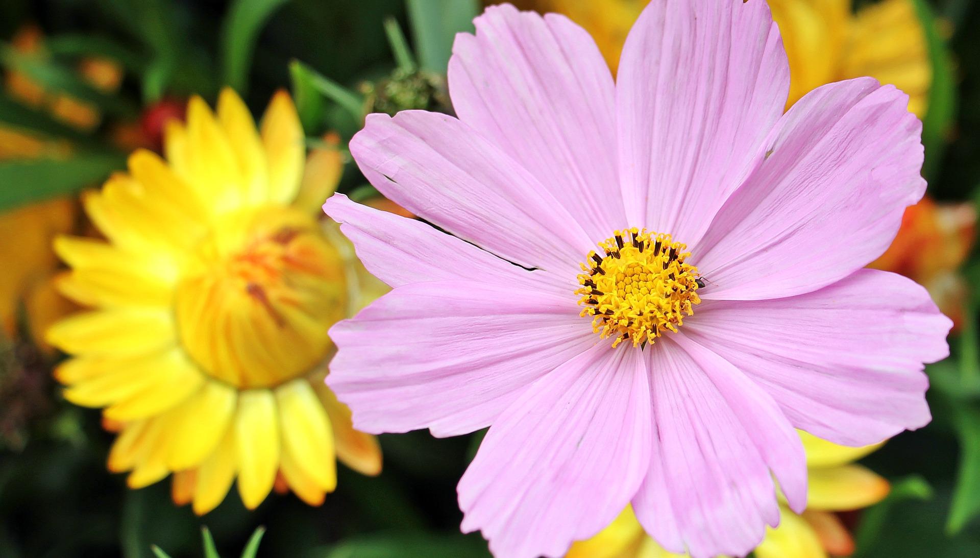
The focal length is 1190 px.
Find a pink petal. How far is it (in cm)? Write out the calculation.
Position in the image: (835, 352)
Edge pixels: (684, 333), (945, 356)
Span in pixels = sqrt((945 - 684)**2 + (356 - 333)**2) = 262 px
True span ~ 2.8 cm
Depth = focal length * true span / span in pixels = 1190 * 2.8 / 262 = 12.7 cm
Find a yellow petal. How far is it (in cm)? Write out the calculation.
Position in the image: (114, 332)
Edge pixels: (47, 335), (172, 329)
Span in pixels = sqrt((172 - 47)**2 + (335 - 329)**2) = 125 px
True span ~ 1.8 cm
Depth = focal length * true span / span in pixels = 1190 * 1.8 / 125 = 17.1 cm
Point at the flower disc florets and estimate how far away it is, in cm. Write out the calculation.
Position in the image: (638, 286)
Edge pixels: (582, 309), (693, 266)
Span in pixels = sqrt((693 - 582)**2 + (309 - 266)**2) = 119 px
True span ~ 1.4 cm
Depth = focal length * true span / span in pixels = 1190 * 1.4 / 119 = 14.0 cm
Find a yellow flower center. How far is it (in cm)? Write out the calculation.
Position in the image: (262, 297)
Edge pixels: (220, 380), (303, 213)
Span in pixels = sqrt((303 - 220)**2 + (380 - 213)**2) = 186 px
True span ~ 2.4 cm
Depth = focal length * true span / span in pixels = 1190 * 2.4 / 186 = 15.4 cm
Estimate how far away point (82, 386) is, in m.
0.164
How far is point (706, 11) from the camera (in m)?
0.131
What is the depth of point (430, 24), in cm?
16.5
